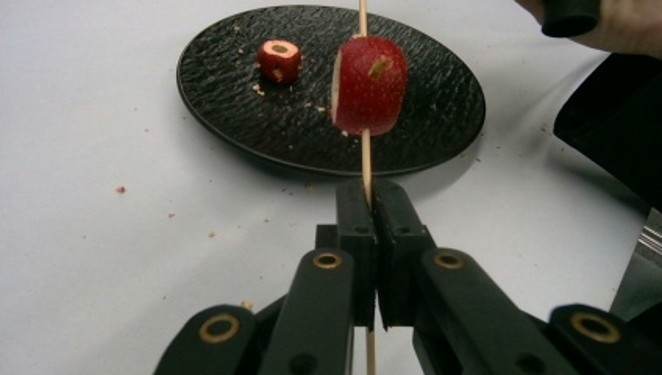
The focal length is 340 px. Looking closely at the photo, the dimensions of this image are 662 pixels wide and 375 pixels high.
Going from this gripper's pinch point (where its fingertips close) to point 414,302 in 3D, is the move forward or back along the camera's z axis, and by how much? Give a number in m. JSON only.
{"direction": "back", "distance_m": 0.037}

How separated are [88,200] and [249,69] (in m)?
0.133

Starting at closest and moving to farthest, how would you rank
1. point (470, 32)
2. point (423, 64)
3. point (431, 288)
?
point (431, 288) → point (423, 64) → point (470, 32)

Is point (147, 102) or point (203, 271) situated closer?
point (203, 271)

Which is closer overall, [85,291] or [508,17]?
[85,291]

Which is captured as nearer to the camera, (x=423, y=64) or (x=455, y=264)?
(x=455, y=264)

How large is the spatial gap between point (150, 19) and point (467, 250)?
0.318 m

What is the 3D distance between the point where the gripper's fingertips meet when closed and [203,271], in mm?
82

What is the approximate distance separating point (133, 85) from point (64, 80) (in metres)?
0.044

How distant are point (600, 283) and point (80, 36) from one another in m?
0.387

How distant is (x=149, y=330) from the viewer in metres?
0.131

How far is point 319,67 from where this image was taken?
258 millimetres

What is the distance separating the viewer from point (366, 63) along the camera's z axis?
8.7cm

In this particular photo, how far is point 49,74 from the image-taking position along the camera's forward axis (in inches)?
9.05

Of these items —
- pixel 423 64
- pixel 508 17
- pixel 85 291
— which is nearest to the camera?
pixel 85 291

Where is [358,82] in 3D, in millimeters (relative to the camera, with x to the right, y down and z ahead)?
(8, -28, 91)

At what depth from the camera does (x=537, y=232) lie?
187mm

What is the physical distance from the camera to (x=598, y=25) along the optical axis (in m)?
0.170

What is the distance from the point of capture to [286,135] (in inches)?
7.73

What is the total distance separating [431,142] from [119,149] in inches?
7.12

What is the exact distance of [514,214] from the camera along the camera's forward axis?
194 mm

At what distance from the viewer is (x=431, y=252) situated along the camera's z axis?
2.84 inches

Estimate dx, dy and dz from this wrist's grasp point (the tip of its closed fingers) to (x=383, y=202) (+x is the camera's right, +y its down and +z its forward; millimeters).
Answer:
(4, -2, -20)

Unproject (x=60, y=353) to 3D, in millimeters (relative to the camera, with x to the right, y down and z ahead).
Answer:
(-98, 61, 122)

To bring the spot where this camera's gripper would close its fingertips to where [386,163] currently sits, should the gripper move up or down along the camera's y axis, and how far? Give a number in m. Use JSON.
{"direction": "up", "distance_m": 0.019}

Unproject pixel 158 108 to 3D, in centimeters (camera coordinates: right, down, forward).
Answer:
(-11.2, -5.1, 22.0)
